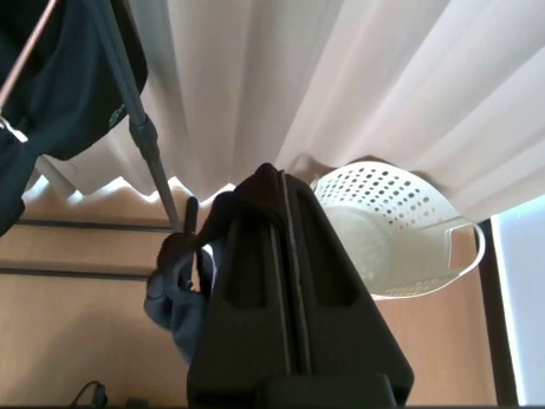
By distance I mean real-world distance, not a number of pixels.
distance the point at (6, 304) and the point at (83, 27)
Approx. 104.6 cm.
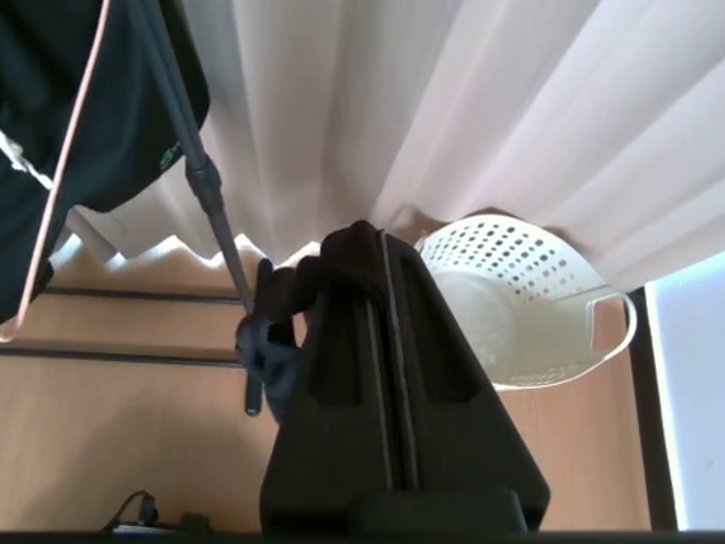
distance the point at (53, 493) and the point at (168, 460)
Approx. 26.8 cm.
